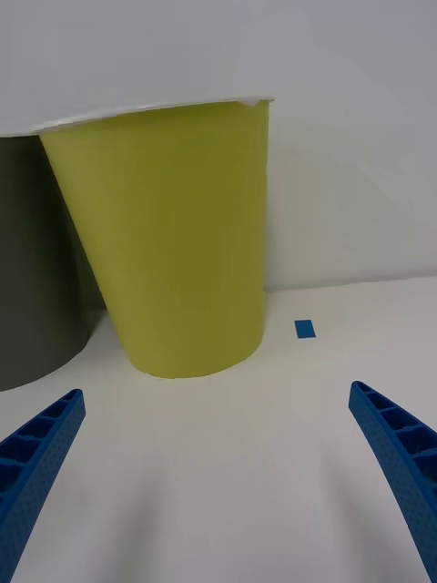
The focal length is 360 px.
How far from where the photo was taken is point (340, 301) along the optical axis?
43.9cm

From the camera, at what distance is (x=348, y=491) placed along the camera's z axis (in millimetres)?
218

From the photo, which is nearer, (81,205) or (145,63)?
(81,205)

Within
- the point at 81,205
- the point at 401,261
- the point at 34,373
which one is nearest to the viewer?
the point at 81,205

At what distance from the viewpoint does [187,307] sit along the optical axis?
305mm

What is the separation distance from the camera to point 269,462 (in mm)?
244

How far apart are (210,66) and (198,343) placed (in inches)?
11.72

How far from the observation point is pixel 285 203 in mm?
442

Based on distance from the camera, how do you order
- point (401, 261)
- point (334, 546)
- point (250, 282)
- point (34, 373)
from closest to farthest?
point (334, 546)
point (250, 282)
point (34, 373)
point (401, 261)

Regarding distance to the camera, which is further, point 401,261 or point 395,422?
point 401,261

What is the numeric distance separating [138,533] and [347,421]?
0.162 m

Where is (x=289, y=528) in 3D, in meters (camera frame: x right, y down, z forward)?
(0.042, 0.135, 0.202)

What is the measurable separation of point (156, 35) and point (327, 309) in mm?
356

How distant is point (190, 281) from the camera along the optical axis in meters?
0.294

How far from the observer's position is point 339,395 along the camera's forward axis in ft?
0.964

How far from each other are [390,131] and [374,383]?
288mm

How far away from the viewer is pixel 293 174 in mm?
426

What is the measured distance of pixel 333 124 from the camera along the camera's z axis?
1.320ft

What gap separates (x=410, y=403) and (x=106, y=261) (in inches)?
10.52

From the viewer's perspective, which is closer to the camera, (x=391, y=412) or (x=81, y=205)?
(x=391, y=412)

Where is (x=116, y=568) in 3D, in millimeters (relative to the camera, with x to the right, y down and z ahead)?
(-55, 152, 194)

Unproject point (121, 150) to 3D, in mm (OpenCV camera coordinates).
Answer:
(-64, -95, 239)

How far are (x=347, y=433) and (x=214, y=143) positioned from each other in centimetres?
22.8
